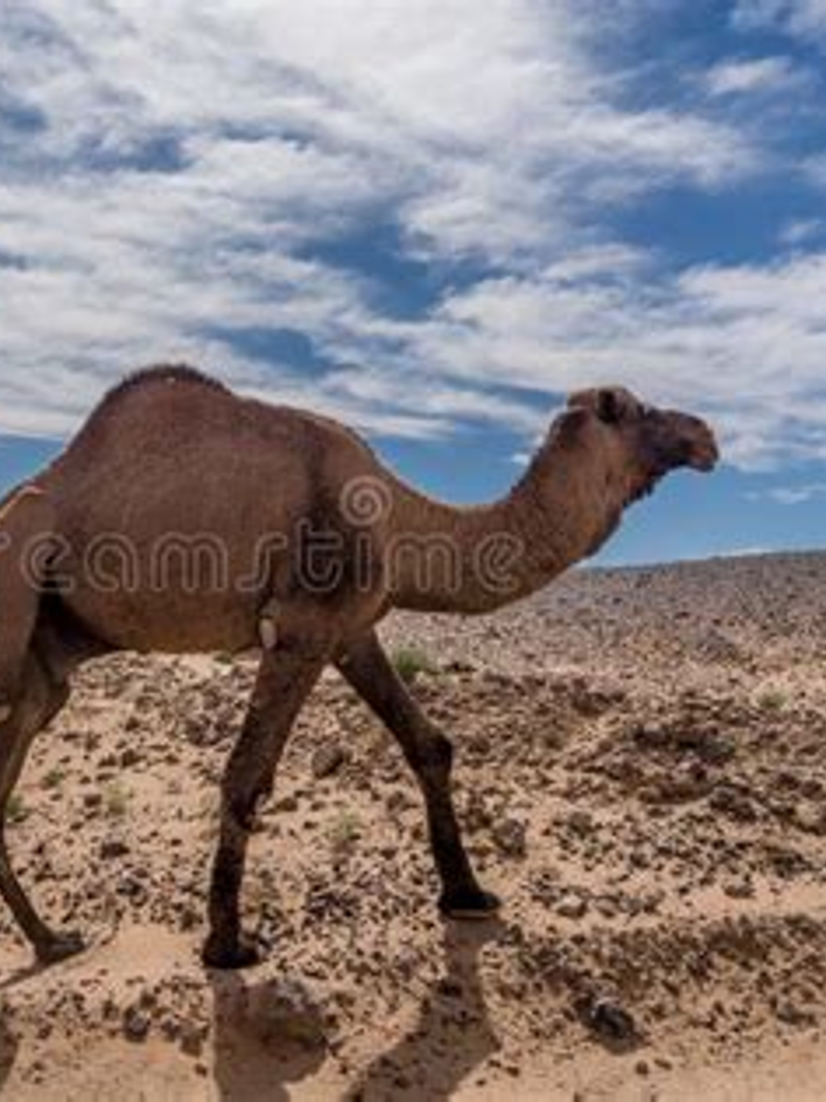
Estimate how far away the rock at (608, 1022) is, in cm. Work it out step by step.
Edge pixels: (584, 997), (632, 1044)
Actual span ≈ 30.0 cm
Span in the image = sqrt((632 - 584)^2 + (1044 - 997)^2) = 67 px
Focal length ≈ 1370 px
Distance from the camera = focal length * actual span / span in the image = 1370 * 30.0 / 67 = 613.4 cm
